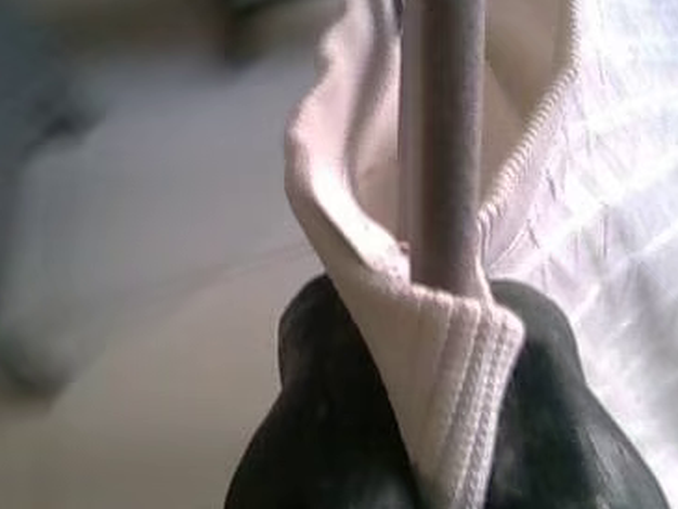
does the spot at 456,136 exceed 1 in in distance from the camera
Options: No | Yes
Yes

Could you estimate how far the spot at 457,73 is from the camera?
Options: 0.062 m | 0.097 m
0.062 m

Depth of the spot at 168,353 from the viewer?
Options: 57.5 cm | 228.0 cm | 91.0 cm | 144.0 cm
91.0 cm

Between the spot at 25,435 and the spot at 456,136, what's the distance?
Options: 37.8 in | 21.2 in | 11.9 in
37.8 in

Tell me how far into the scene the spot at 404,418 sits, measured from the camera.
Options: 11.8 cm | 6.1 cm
6.1 cm

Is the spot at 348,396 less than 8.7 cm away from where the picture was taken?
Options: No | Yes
Yes

